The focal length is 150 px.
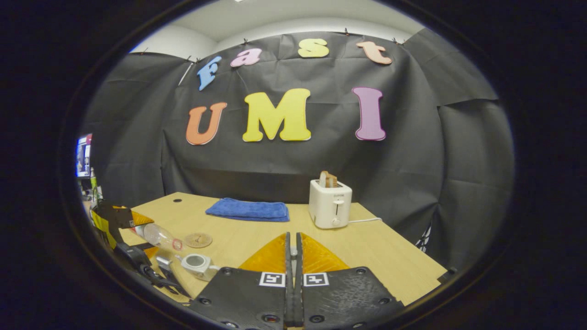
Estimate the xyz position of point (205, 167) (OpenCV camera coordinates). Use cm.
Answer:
(-53.3, -0.8, 76.2)

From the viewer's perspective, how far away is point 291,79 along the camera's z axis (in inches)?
27.32

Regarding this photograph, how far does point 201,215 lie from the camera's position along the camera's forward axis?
531mm

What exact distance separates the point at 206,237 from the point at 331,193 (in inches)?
17.49

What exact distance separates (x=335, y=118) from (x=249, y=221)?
63.7cm

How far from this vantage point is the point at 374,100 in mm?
557

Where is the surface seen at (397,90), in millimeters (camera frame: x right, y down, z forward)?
(529, -458, 518)

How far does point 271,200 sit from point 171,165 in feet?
2.687

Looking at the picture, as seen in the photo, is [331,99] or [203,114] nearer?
[331,99]

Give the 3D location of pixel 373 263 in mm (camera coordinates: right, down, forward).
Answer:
(195, 264, 251)

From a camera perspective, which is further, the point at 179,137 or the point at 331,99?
the point at 179,137

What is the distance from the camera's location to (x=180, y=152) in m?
0.781

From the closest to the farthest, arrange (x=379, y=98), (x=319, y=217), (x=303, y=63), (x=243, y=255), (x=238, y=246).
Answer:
(x=243, y=255), (x=238, y=246), (x=319, y=217), (x=379, y=98), (x=303, y=63)

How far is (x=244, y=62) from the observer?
76.1 centimetres

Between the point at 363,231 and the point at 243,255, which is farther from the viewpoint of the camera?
the point at 363,231

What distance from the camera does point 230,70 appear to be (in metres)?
0.774

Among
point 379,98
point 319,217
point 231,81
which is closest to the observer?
point 319,217

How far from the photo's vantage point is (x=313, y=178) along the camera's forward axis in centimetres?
69.0

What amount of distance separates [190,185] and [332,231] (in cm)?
90.9

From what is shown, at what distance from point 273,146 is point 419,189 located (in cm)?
76.3

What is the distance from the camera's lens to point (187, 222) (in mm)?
437

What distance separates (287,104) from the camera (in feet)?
2.272

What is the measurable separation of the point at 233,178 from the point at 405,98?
1035mm
